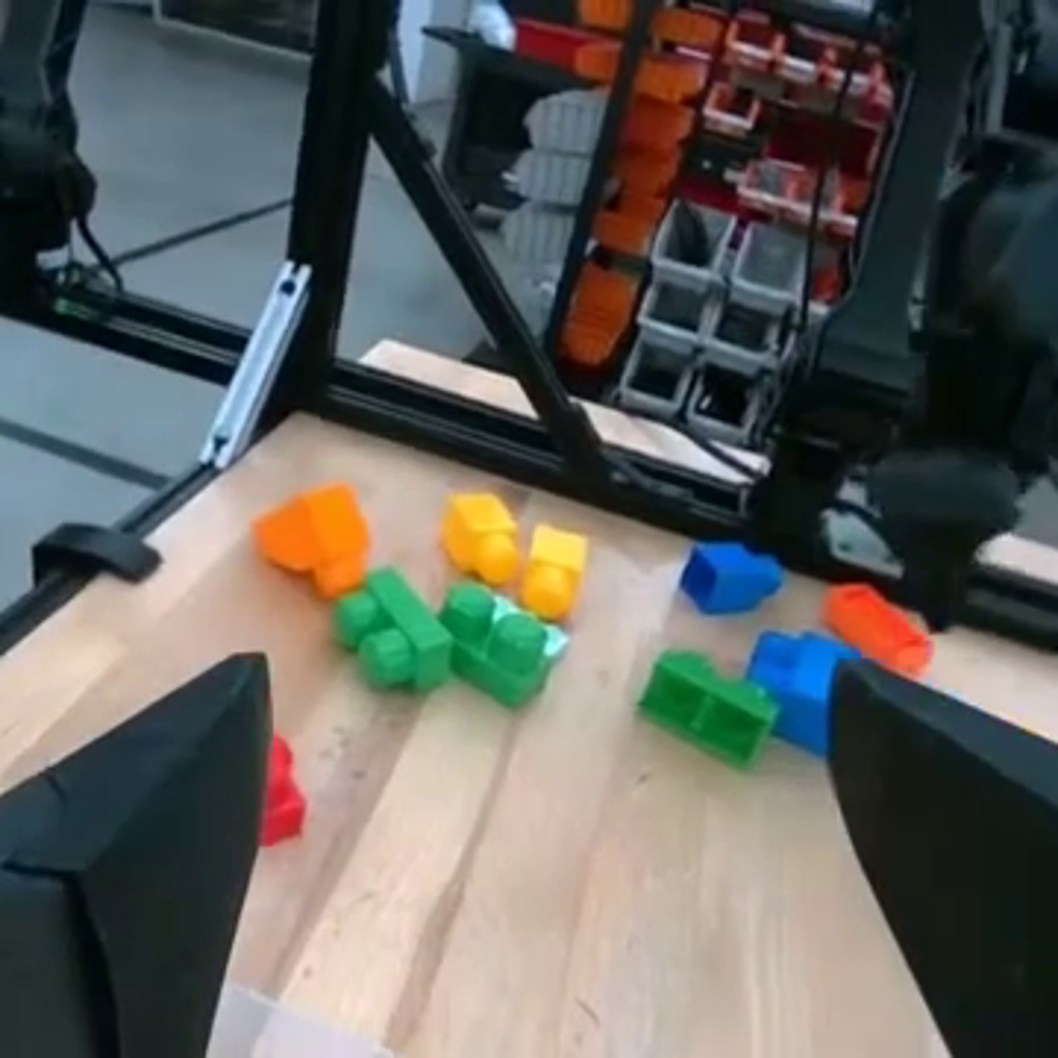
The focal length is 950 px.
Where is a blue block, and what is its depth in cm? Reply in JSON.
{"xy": [733, 577], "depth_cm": 57.4}
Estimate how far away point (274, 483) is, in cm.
60.8
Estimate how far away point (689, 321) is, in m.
2.47
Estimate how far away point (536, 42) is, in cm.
350.0
